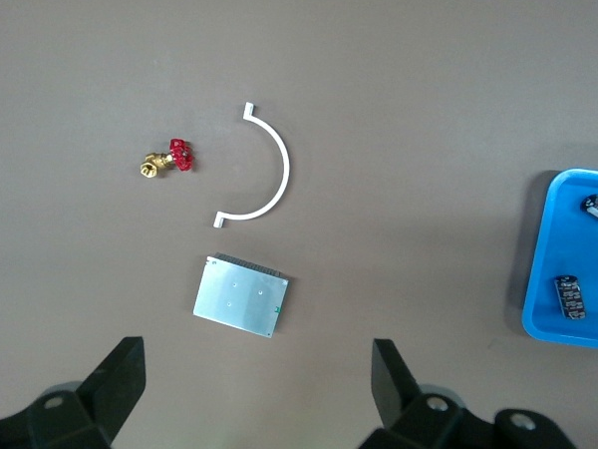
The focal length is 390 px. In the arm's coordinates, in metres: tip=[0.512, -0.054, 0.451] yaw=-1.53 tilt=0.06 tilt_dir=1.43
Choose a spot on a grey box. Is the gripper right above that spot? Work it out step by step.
Grey box: pixel (241, 295)
Spot straight below the gripper: (293, 230)
Offset right in the image ≈ -0.082 m
Offset up in the image ≈ -0.098 m
Image right, in the arm's axes = (cos(yaw), sin(yaw)) = (cos(-1.53), sin(-1.53)) = (0.041, -0.999)
Image up, in the arm's axes = (-sin(yaw), cos(yaw)) = (0.999, 0.041)
Move = offset right × image right + offset up × image up = -0.082 × (0.041, -0.999) + (-0.098) × (0.999, 0.041) = (-0.101, 0.078) m
Goal = tip + move = (0.512, -0.054) + (-0.101, 0.078) = (0.411, 0.024) m
Distance to move = √((-0.101)² + 0.078²) = 0.128 m
Lined up (within 0.02 m)? 0.128 ≥ 0.02, so no
